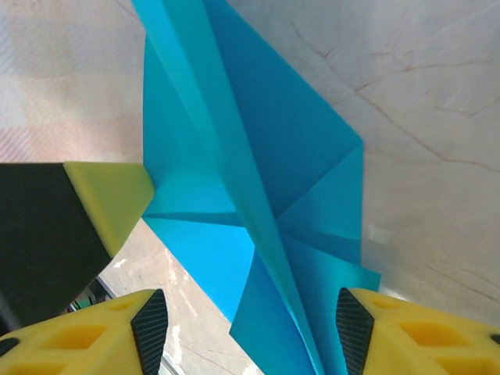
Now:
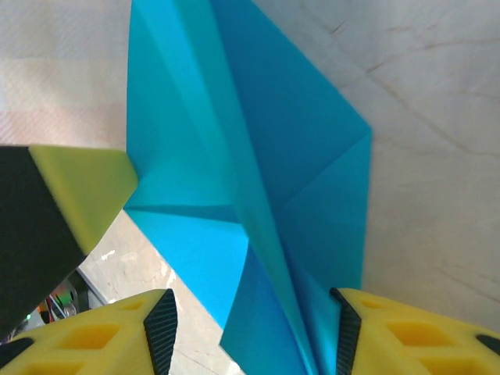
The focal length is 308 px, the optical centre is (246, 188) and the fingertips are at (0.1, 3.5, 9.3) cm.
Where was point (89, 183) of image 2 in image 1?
[111, 194]
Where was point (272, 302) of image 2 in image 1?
[277, 299]
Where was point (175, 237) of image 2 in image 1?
[188, 242]
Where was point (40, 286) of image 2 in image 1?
[73, 285]
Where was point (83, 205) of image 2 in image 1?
[107, 215]
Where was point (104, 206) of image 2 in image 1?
[126, 213]
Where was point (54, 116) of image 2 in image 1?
[73, 131]
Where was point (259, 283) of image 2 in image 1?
[265, 282]
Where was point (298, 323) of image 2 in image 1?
[301, 318]
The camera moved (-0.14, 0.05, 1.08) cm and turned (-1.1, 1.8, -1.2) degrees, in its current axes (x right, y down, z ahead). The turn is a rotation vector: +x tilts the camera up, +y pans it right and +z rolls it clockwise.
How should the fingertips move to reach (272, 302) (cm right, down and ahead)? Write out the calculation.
In image 1: (277, 299)
Lens distortion: small
Without the rotation = (277, 299) rotated by (1.1, -1.8, 1.2) degrees = (265, 293)
Shift in y = 293 - 302 = -9 px, too small to triangulate
Depth by eye: about 10.4 cm
Right of the camera = (x - centre x) * depth / focal length = (272 - 246) * 10.4 / 308 = 0.9 cm
Down from the camera = (y - centre y) * depth / focal length = (302 - 188) * 10.4 / 308 = 3.8 cm
Offset = (right, down, depth) - fingertips = (0.9, 3.8, 10.4) - (0.1, 3.5, 9.3) = (0.8, 0.3, 1.1) cm
Is that point where the fingertips would close? maybe
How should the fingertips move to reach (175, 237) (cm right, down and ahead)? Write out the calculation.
In image 1: (188, 242)
Lens distortion: small
Without the rotation = (188, 242) rotated by (1.1, -1.8, 1.2) degrees = (177, 235)
Shift in x = 177 - 175 = 2 px, too small to triangulate
Depth by eye: about 15.2 cm
Right of the camera = (x - centre x) * depth / focal length = (175 - 246) * 15.2 / 308 = -3.5 cm
Down from the camera = (y - centre y) * depth / focal length = (237 - 188) * 15.2 / 308 = 2.4 cm
Offset = (right, down, depth) - fingertips = (-3.5, 2.4, 15.2) - (0.1, 3.5, 9.3) = (-3.6, -1.1, 5.9) cm
Is that point where the fingertips would close? no
